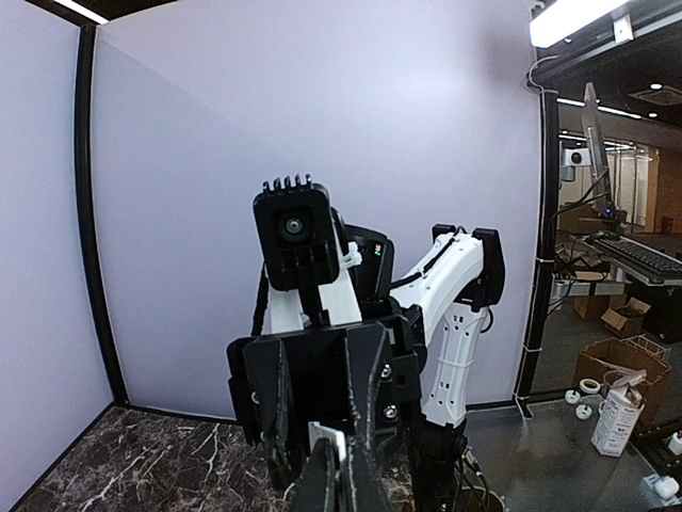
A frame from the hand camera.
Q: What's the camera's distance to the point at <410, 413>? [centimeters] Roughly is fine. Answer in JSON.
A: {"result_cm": 19}
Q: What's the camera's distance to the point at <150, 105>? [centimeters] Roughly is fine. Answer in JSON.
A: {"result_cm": 68}
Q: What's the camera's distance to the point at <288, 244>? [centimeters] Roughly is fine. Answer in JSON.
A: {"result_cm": 18}
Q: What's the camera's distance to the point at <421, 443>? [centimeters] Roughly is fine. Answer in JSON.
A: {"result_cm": 53}
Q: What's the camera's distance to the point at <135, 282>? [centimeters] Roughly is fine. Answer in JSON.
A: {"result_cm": 78}
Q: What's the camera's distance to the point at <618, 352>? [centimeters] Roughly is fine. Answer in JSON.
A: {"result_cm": 163}
